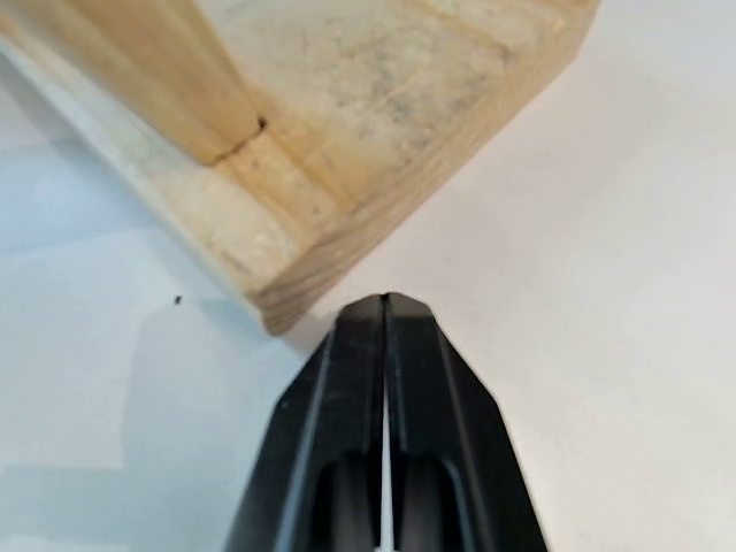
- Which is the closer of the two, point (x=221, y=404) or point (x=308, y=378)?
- point (x=308, y=378)
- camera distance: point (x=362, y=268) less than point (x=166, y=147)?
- no
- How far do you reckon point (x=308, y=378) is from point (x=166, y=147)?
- 6.4 cm
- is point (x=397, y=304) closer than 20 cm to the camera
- yes
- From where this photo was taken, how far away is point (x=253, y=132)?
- 8.3 cm
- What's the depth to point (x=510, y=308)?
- 10.0 cm
